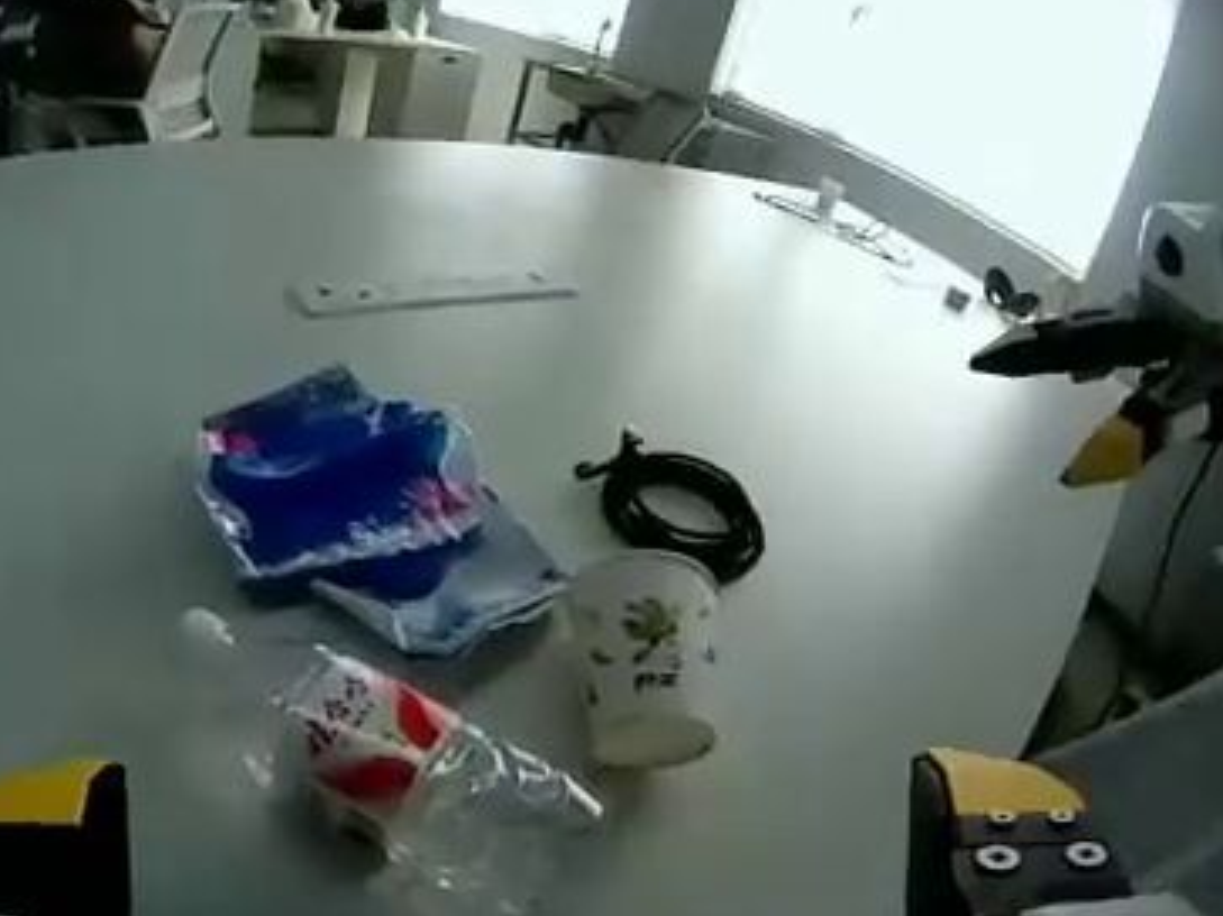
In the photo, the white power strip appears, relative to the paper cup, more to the left.
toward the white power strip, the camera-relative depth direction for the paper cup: farther
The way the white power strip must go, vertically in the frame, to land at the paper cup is down.
